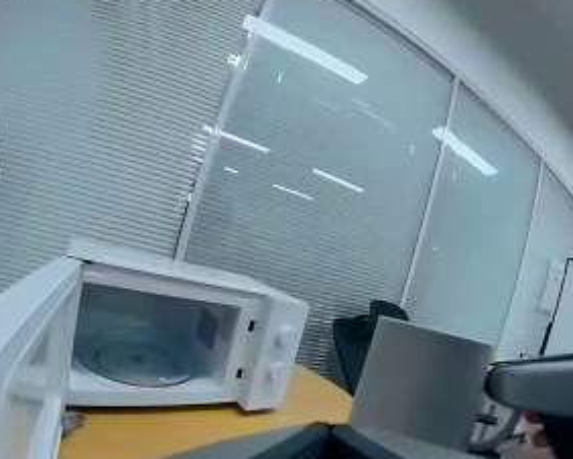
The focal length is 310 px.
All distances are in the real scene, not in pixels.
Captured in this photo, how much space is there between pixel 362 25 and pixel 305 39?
1.168ft

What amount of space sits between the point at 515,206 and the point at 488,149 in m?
0.494

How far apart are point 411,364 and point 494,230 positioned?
2.073 m

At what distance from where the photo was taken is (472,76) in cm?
172.0

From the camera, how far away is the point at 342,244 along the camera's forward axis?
1359 mm

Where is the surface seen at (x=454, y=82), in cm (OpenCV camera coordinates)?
(96.8, -91.4, 162.4)

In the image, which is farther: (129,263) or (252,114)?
(252,114)

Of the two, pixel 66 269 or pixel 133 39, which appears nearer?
pixel 66 269

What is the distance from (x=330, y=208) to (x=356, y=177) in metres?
0.199

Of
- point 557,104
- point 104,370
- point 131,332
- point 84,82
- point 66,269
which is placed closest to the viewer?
point 66,269

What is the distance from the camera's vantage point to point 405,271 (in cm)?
149.4

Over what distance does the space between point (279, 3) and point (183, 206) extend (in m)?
0.993

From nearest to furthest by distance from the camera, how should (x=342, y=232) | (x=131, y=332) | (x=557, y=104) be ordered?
1. (x=131, y=332)
2. (x=342, y=232)
3. (x=557, y=104)

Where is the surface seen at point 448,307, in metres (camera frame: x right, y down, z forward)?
(0.954, 0.447, 1.615)

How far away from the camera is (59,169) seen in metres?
0.976

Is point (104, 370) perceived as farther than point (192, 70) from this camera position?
No

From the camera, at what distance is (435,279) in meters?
1.575

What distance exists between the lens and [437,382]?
14.7cm

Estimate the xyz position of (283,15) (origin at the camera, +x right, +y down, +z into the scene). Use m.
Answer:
(-0.031, -0.957, 1.265)

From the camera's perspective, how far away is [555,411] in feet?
0.378

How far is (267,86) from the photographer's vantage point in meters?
1.240

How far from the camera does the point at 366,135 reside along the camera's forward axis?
1.406m

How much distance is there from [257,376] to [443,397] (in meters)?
0.487
